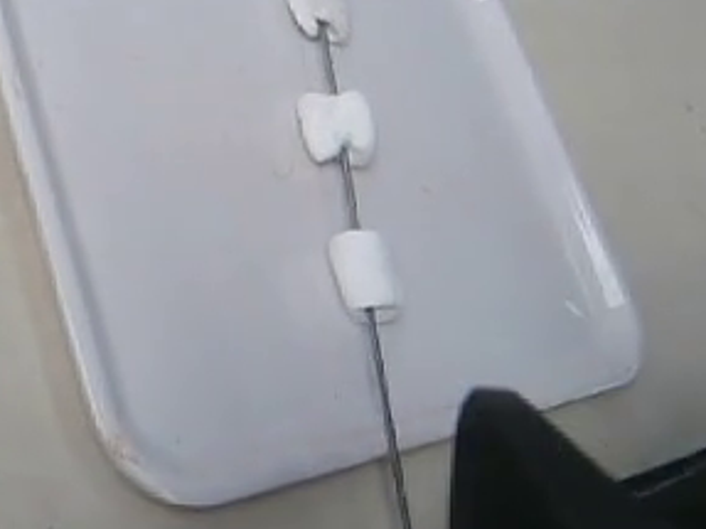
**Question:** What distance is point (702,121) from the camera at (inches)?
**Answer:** Estimated at 24.6 inches.

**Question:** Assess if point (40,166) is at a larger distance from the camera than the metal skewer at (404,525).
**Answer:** no

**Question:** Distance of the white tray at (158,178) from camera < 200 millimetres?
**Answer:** no

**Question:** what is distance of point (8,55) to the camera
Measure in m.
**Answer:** About 0.328 metres.

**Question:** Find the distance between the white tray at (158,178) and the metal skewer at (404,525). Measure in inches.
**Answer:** Around 5.0 inches.

